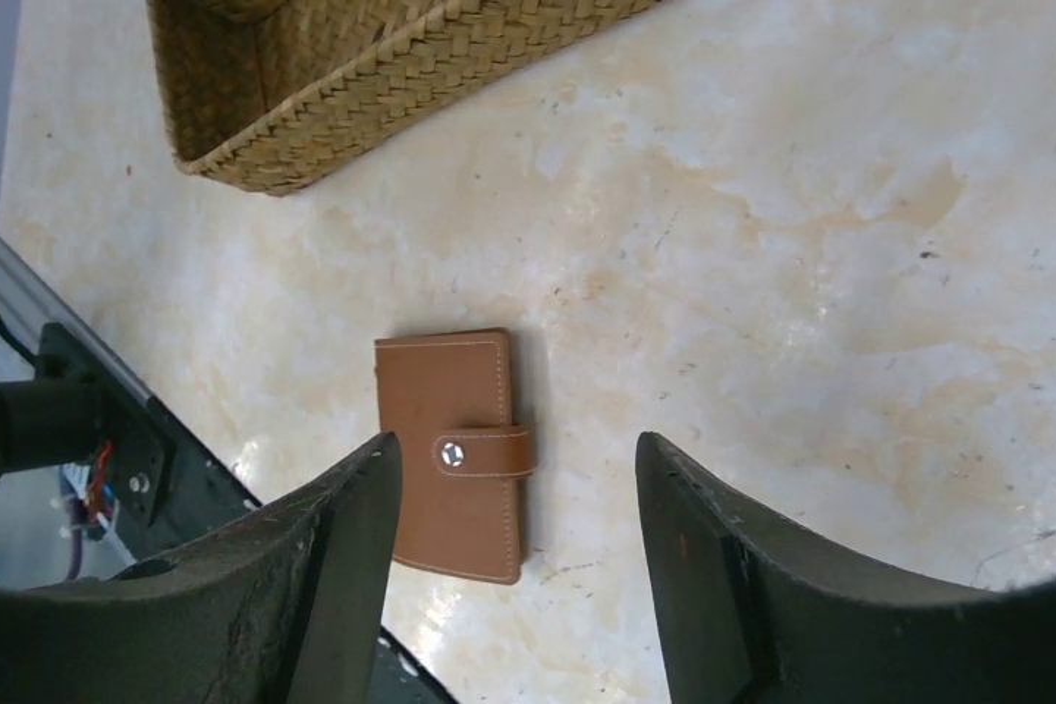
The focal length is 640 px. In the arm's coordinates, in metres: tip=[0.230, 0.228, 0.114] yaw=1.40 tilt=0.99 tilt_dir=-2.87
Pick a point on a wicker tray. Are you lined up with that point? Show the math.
Wicker tray: pixel (408, 57)
Spot straight below the gripper: (674, 409)
Offset right in the image ≈ -0.080 m
Offset up in the image ≈ 0.126 m
Image right, in the arm's axes = (cos(yaw), sin(yaw)) = (cos(1.40), sin(1.40)) = (0.170, 0.985)
Image up, in the arm's axes = (-sin(yaw), cos(yaw)) = (-0.985, 0.170)
Move = offset right × image right + offset up × image up = -0.080 × (0.170, 0.985) + 0.126 × (-0.985, 0.170) = (-0.138, -0.057) m
Goal = tip + move = (0.230, 0.228) + (-0.138, -0.057) = (0.092, 0.171) m
Length of the move = √((-0.138)² + (-0.057)²) = 0.149 m
Lined up (within 0.02 m)? 0.149 ≥ 0.02, so no
